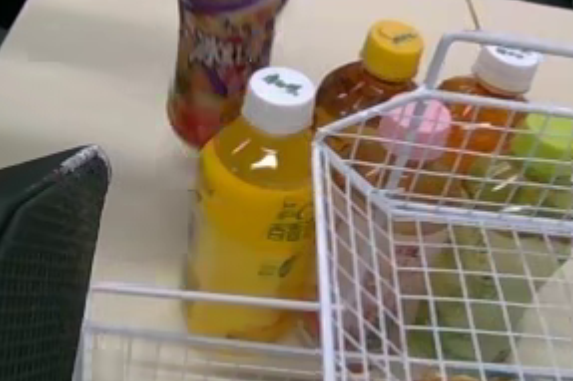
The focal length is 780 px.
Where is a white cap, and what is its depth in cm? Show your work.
Position in the image: (278, 108)
Endpoints: (244, 101), (312, 101)
Span in the image = 312 − 244 = 68 px
Actual span ≈ 2.8 cm
Distance from the camera = focal length × actual span / span in the image = 780 × 2.8 / 68 = 32.1 cm
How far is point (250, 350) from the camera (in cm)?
36.4
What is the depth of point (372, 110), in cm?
26.6
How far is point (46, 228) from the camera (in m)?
0.079
